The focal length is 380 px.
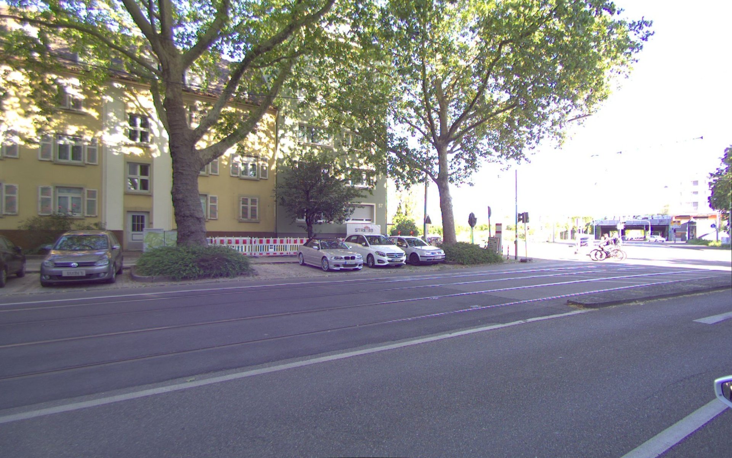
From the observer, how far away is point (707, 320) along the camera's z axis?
6.36 meters

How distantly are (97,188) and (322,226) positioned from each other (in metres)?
14.6

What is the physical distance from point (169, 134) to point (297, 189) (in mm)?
14831

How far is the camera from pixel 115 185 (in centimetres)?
2251

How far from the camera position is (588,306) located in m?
7.41

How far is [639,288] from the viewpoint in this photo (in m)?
9.08

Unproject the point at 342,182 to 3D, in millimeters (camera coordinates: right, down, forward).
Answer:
(-2149, -3867, 30632)

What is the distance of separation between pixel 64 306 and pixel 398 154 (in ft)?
51.8

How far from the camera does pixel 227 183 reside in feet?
86.0

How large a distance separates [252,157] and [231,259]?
51.1 ft

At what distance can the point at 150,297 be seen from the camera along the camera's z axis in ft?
26.7

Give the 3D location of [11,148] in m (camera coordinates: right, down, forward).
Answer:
(-19.14, -4.29, 20.10)

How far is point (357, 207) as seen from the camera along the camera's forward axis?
3181 cm

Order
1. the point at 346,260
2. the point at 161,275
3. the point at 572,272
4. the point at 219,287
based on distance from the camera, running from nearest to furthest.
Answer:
the point at 219,287 < the point at 161,275 < the point at 572,272 < the point at 346,260

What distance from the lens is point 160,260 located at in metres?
12.6

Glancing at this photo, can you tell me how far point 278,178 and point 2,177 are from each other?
15.1m

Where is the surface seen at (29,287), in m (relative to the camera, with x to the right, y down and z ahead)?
(-9.23, 1.45, 10.19)

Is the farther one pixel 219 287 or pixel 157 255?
pixel 157 255

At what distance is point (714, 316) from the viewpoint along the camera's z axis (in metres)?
6.74

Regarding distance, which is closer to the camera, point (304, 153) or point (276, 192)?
point (276, 192)

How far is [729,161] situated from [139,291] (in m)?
60.6

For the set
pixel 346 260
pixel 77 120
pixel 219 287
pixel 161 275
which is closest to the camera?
pixel 219 287

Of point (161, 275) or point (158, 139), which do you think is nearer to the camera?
point (161, 275)
